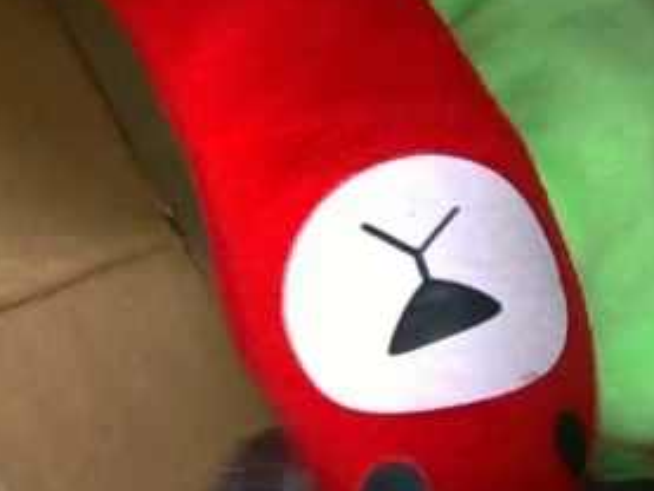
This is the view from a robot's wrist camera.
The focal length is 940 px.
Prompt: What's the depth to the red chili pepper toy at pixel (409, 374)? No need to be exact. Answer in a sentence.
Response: Along the camera's viewing axis, the red chili pepper toy at pixel (409, 374) is 3 inches out.

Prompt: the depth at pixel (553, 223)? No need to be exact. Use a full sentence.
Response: The distance from the camera to pixel (553, 223) comes out to 3 inches.

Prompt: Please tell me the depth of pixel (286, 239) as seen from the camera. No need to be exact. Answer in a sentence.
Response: The estimated depth of pixel (286, 239) from the camera is 3 inches.

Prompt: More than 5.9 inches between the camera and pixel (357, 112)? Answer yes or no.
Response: no

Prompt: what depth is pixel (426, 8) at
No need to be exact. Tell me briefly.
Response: The camera sees pixel (426, 8) at a depth of 4 inches.

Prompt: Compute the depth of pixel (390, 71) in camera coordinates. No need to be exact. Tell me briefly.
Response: Pixel (390, 71) lies at roughly 4 inches from the camera.

